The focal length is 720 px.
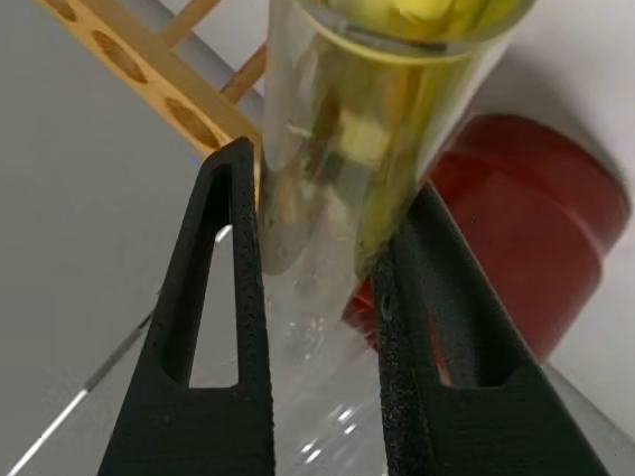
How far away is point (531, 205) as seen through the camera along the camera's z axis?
249 mm

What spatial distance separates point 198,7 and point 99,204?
0.622ft

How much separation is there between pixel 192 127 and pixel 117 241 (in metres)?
0.200

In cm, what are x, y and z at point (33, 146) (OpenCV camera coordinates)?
(-16.3, -5.2, 39.7)

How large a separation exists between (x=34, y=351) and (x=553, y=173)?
290 millimetres

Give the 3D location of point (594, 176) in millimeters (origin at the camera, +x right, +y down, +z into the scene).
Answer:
(94, -21, 255)

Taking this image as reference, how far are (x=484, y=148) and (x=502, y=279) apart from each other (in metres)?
0.050

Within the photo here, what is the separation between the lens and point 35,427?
0.393 metres

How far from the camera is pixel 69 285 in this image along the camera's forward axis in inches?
15.80

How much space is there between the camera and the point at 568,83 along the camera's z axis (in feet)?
0.769

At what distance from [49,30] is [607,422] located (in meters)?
0.430

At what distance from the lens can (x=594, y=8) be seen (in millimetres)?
200

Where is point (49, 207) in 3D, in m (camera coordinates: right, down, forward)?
(-0.153, -0.017, 0.399)

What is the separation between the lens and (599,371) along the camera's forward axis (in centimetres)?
43.1

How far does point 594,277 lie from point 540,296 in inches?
1.07

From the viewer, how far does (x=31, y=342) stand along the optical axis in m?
0.394

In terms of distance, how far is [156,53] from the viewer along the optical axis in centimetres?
20.2

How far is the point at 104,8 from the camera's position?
0.652 ft
